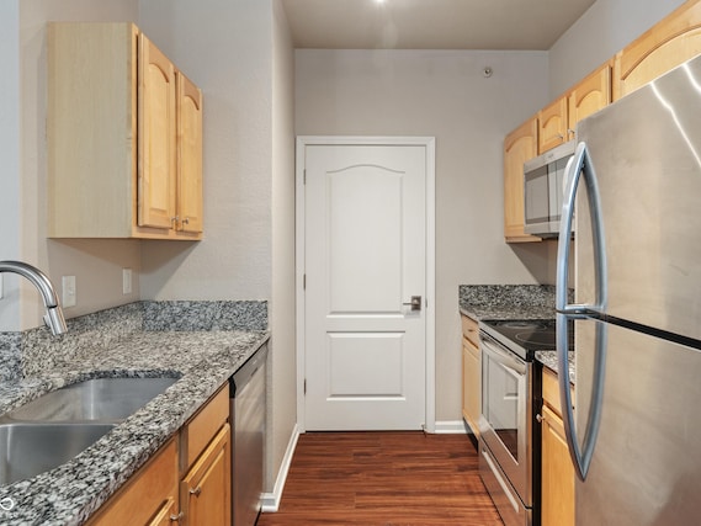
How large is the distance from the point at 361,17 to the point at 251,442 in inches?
96.7

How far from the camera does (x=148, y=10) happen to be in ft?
8.20

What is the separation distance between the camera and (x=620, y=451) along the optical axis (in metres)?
0.96

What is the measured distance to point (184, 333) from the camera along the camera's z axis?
2.41 m

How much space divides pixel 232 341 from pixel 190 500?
2.76 ft

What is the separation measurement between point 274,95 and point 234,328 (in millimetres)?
1180

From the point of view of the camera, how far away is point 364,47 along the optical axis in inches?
134

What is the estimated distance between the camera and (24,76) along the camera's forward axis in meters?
1.64

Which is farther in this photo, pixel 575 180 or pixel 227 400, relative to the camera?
pixel 227 400

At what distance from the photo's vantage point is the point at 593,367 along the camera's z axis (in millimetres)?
1043

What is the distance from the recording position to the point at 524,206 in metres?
2.91

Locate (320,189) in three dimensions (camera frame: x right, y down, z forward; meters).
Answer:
(-0.21, -0.52, 3.48)

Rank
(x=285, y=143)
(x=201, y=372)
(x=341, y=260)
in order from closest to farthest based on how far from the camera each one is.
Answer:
(x=201, y=372) → (x=285, y=143) → (x=341, y=260)

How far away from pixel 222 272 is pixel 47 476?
1596 millimetres

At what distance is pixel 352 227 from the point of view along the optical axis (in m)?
3.49

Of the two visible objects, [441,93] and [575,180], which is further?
[441,93]

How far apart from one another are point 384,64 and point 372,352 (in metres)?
2.02

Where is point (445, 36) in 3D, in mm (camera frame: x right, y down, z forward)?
(621, -1481, 3224)

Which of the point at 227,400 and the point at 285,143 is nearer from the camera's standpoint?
the point at 227,400

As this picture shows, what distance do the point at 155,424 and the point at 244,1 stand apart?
6.90 feet

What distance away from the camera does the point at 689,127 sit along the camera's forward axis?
764mm

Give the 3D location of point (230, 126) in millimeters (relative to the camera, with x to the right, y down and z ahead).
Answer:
(-588, -675, 2469)

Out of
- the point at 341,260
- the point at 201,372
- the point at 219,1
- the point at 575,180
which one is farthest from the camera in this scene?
the point at 341,260
